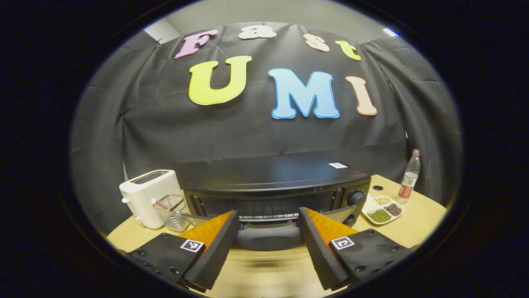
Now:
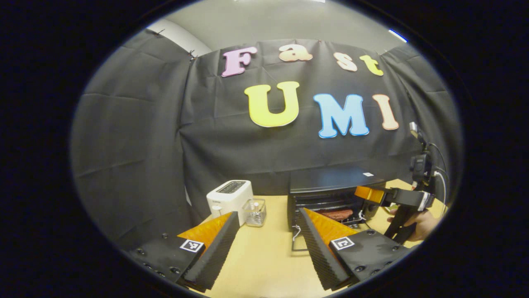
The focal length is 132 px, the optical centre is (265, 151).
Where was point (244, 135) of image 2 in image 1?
[180, 116]
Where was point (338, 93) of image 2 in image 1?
[301, 69]
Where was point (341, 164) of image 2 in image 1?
[302, 153]
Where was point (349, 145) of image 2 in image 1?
[312, 130]
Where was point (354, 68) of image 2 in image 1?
[326, 48]
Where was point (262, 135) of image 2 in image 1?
[201, 116]
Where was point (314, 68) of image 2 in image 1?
[276, 45]
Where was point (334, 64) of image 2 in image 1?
[301, 43]
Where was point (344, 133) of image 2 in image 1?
[305, 114]
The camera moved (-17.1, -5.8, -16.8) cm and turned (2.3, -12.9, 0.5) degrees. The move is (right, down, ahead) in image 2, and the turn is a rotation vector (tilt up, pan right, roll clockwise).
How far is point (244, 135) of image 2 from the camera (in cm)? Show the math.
Match in image 1: (180, 116)
Lens distortion: too large to triangulate
Estimated depth: about 79.7 cm
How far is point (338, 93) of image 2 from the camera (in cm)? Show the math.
Match in image 1: (301, 69)
Lens distortion: too large to triangulate
Estimated depth: about 72.6 cm
